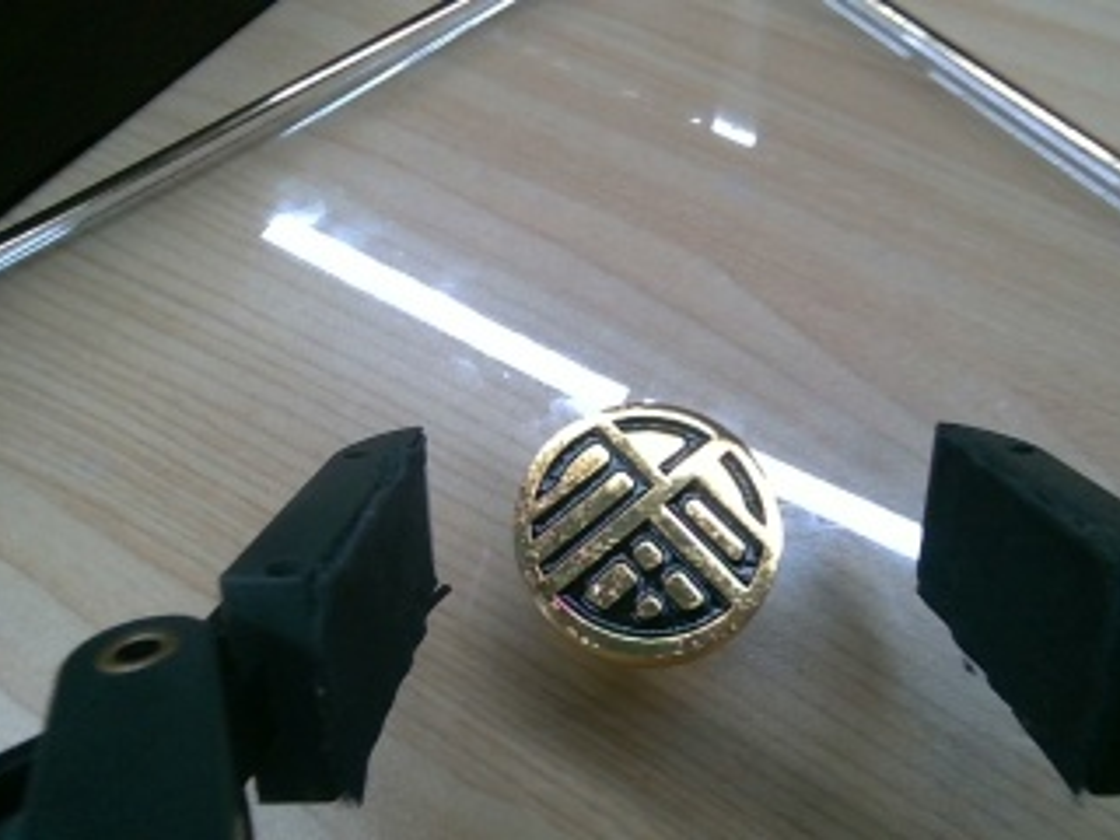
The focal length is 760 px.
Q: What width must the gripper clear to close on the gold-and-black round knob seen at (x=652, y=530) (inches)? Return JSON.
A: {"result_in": 1.3}
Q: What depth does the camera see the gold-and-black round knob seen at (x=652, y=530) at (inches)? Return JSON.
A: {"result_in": 4.0}
